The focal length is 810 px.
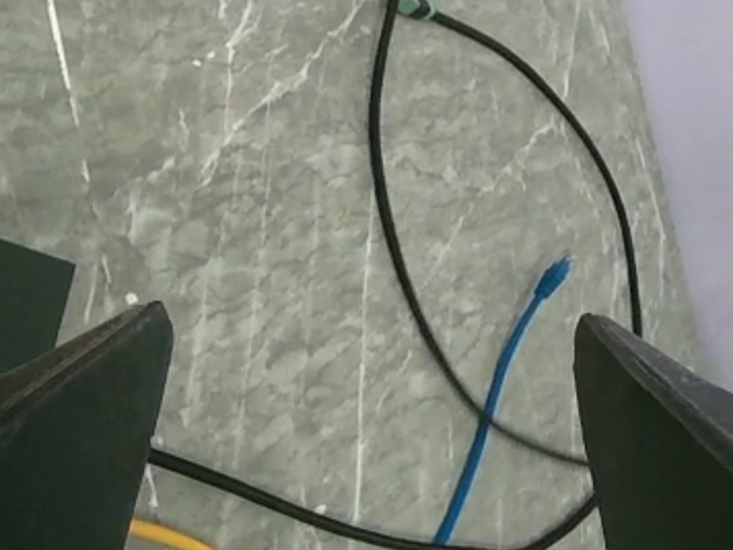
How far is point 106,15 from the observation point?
35.5 cm

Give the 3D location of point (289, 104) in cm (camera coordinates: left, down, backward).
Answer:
(4.1, -9.1, -42.7)

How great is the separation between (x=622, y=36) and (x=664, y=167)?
13.9 centimetres

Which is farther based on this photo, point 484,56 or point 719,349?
point 719,349

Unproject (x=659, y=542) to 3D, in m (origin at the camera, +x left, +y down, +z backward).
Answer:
(-0.036, 0.033, -0.099)

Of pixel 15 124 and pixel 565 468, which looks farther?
pixel 565 468

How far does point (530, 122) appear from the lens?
604mm

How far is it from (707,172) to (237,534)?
0.620 meters

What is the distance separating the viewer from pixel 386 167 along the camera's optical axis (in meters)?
0.475

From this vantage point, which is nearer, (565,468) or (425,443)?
(425,443)

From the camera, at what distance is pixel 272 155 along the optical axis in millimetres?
413

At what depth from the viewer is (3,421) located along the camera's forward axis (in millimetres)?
93

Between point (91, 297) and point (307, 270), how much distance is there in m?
0.120

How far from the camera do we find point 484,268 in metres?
0.533

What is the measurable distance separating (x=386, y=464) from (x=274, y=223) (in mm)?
143

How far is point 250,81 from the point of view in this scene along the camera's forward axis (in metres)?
0.410

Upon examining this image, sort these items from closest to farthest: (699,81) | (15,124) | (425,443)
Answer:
(15,124) → (425,443) → (699,81)

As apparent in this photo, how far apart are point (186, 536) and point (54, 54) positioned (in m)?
0.206

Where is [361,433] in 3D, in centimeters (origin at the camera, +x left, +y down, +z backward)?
(0.2, 8.3, -43.0)

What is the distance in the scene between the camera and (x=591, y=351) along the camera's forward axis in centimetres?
13.3

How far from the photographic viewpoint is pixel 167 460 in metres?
0.342

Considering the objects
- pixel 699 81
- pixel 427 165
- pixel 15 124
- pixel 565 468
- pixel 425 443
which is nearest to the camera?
pixel 15 124

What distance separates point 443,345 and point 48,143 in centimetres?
25.6
